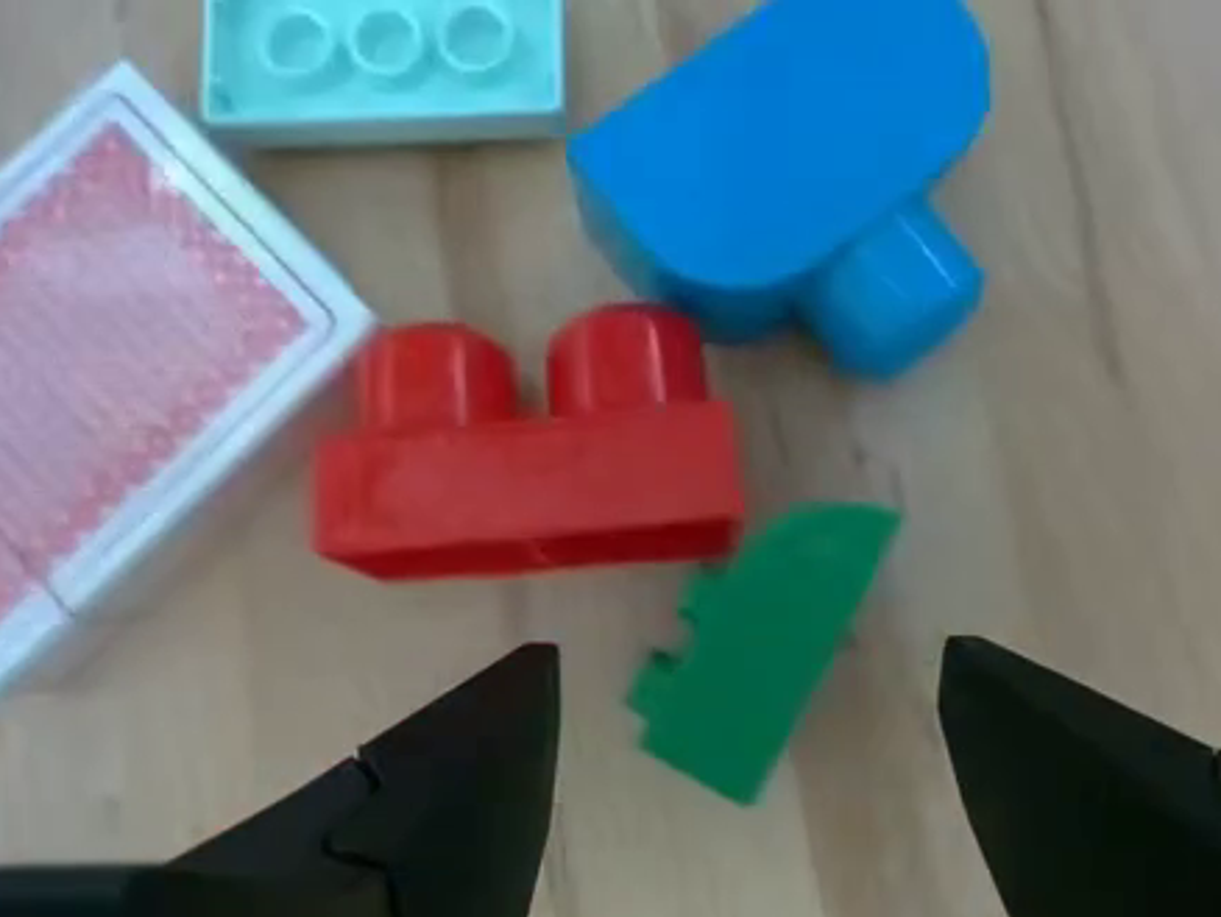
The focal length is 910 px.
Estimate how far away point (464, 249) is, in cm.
16.7
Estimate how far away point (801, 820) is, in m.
0.157
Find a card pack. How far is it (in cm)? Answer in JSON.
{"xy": [45, 366], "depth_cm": 14.8}
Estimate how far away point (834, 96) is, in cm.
13.6
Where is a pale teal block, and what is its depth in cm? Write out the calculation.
Pixel: (383, 65)
Opposite edges: (202, 73), (564, 73)
Size in the image = 564 - 202 = 362 px
Actual size ≈ 6.4 cm
Depth = focal length · actual size / size in the image = 910 · 6.4 / 362 = 16.1 cm
